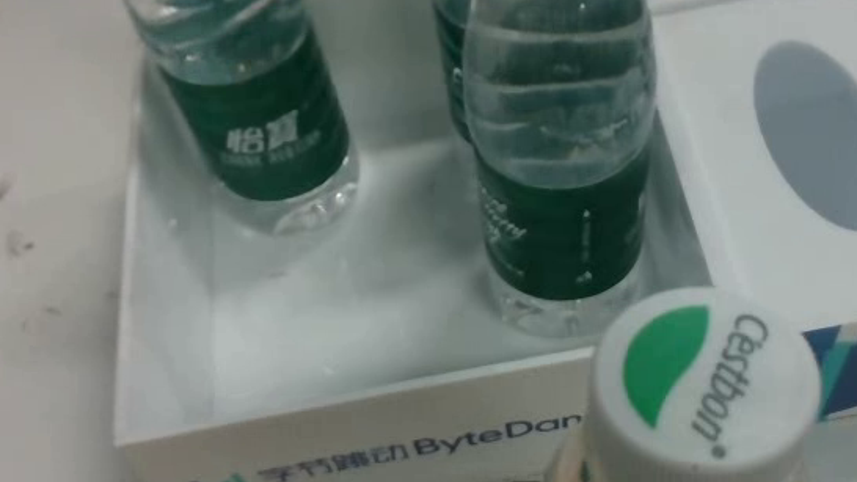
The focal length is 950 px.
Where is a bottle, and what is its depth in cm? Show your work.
Position in the image: (236, 51)
Endpoints: (184, 117), (325, 69)
Size in the image = sqrt((325 - 184)^2 + (117 - 69)^2) = 149 px
Physical size: about 5.6 cm
Depth = focal length * physical size / size in the image = 950 * 5.6 / 149 = 35.7 cm
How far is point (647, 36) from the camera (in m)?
0.282
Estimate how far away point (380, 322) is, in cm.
39.6
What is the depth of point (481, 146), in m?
0.301
